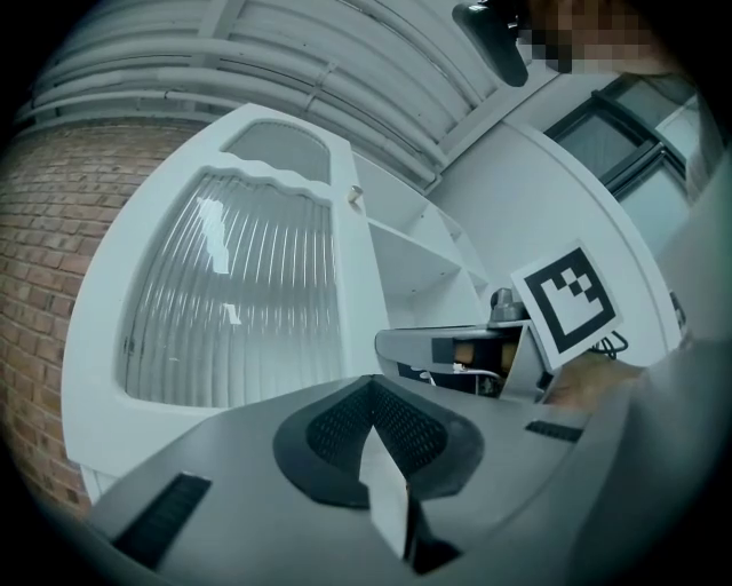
The depth of point (484,156) is 959mm.
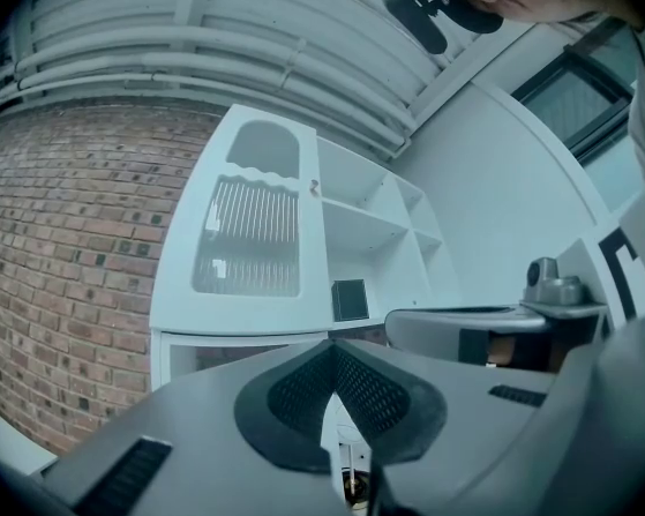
The depth of point (427,286) is 538mm.
